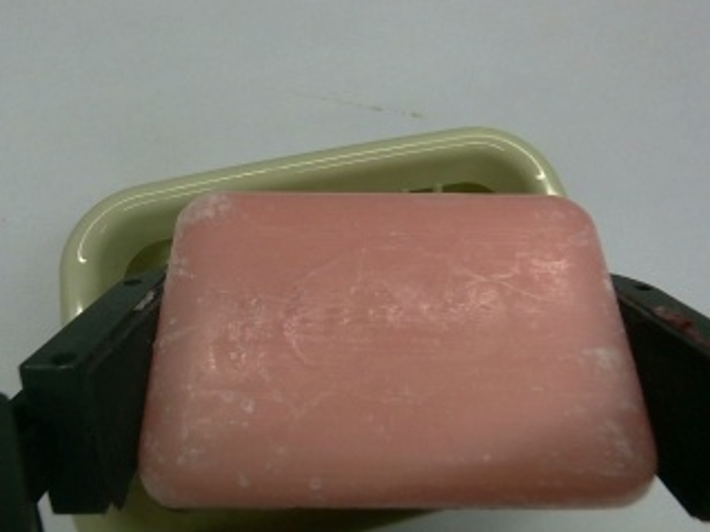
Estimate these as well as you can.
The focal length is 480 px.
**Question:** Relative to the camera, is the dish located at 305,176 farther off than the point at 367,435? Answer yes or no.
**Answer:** yes

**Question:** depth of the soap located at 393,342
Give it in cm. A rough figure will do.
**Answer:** 7 cm

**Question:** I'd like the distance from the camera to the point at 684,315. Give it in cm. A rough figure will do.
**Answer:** 8 cm

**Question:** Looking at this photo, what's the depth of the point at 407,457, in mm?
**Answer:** 65 mm

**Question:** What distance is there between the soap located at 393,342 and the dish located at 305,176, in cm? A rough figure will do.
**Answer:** 6 cm

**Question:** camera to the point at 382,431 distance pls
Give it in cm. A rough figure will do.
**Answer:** 7 cm

